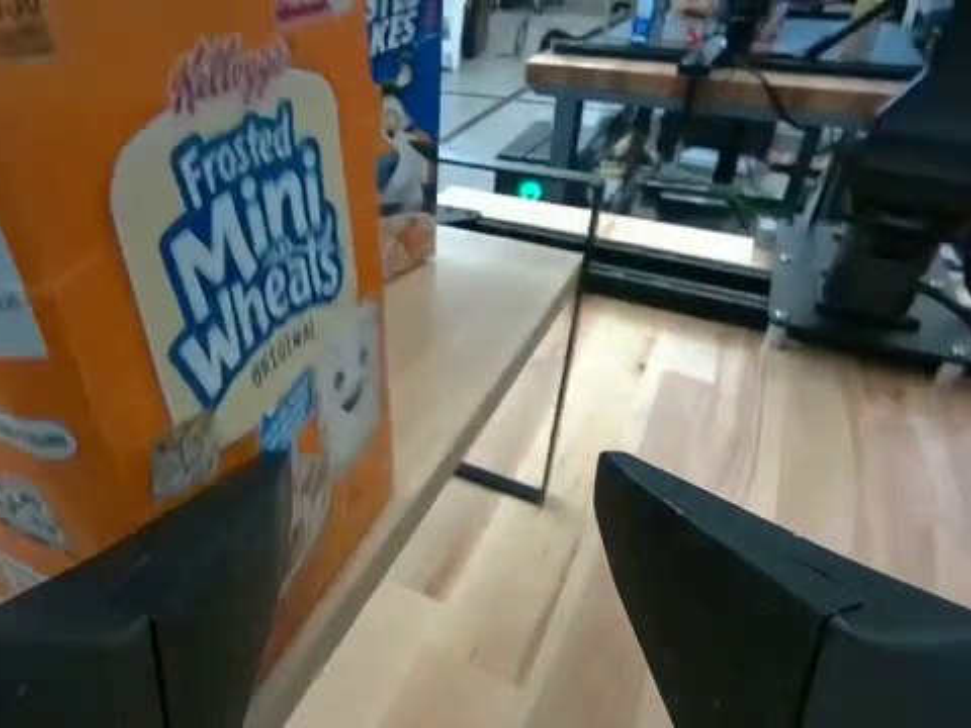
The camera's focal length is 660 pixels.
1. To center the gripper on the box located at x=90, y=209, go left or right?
left
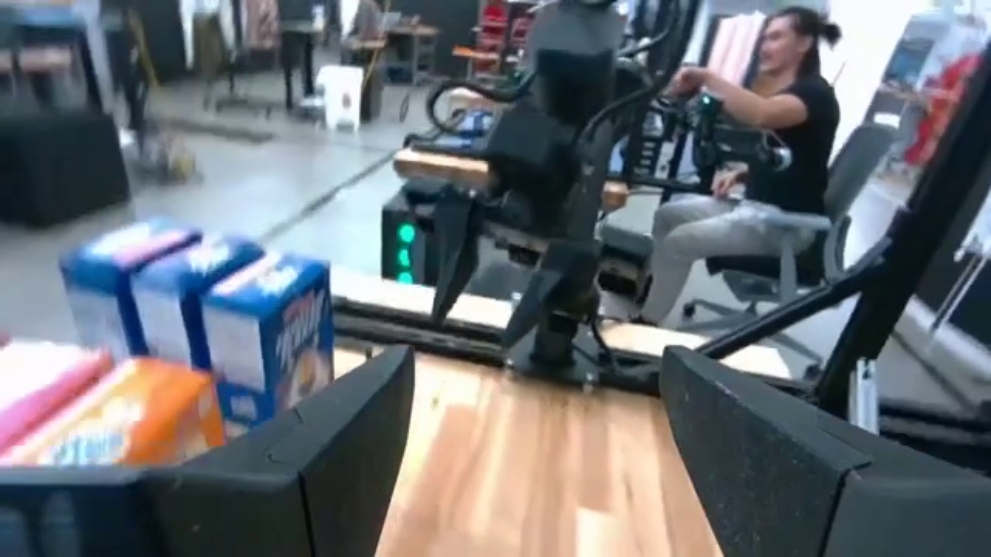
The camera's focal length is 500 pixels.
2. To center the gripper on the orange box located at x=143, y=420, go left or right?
left
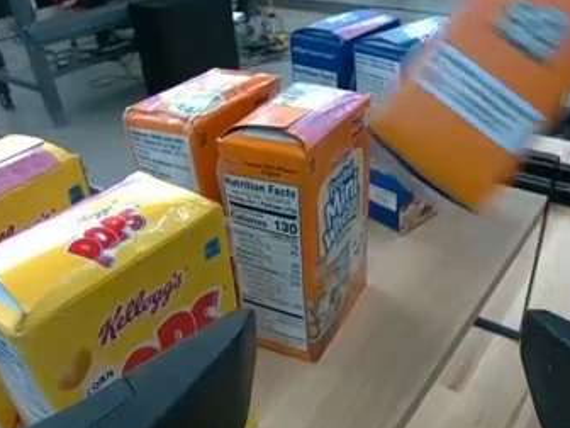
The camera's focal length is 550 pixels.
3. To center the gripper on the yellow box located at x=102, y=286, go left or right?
left
